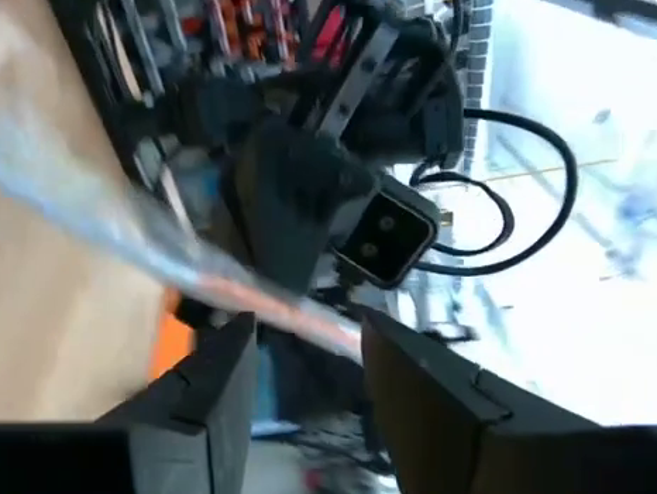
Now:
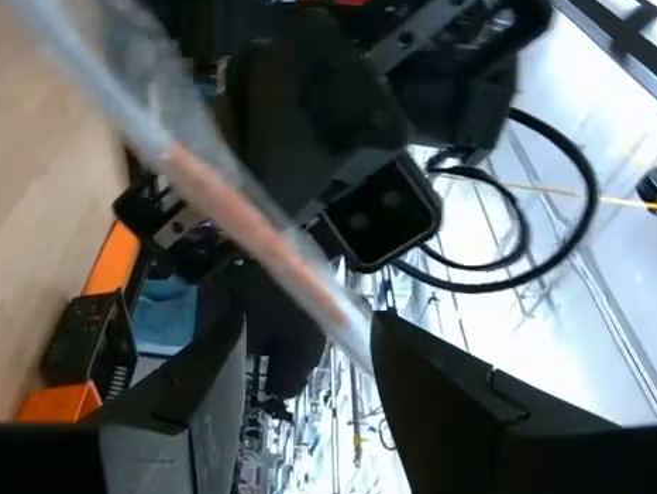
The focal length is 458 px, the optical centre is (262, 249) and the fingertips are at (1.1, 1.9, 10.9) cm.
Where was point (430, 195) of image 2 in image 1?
[419, 207]
